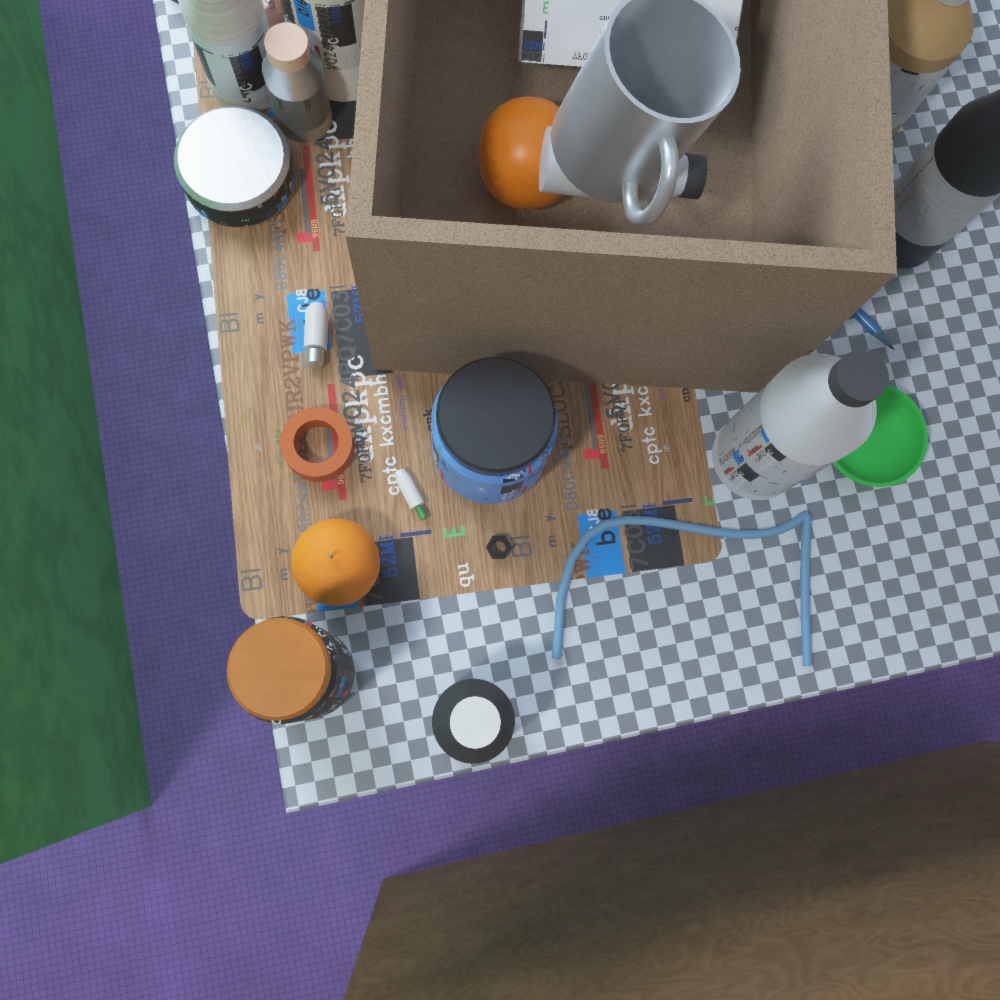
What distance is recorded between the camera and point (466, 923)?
1005 millimetres

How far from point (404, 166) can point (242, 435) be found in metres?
0.242

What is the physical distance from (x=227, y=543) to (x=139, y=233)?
1.673 ft

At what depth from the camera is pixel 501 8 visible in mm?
804

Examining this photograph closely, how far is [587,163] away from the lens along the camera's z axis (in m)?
0.623

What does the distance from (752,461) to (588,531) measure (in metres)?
0.128

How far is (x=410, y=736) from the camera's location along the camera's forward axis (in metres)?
0.693

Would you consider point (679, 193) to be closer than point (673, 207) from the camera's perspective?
Yes

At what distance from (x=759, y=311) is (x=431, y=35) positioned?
388mm

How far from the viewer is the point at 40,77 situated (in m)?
1.527

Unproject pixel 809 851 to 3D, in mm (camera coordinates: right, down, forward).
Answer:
(313, 355, 1000)

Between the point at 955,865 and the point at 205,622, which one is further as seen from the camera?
the point at 205,622

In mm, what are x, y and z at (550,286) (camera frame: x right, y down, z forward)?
(30, -125, 579)

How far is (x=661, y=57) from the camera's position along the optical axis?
0.624m

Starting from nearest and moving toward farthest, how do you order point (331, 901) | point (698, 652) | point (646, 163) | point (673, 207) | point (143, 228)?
point (646, 163), point (698, 652), point (673, 207), point (331, 901), point (143, 228)

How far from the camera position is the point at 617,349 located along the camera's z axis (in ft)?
2.222

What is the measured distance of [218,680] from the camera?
4.631 feet
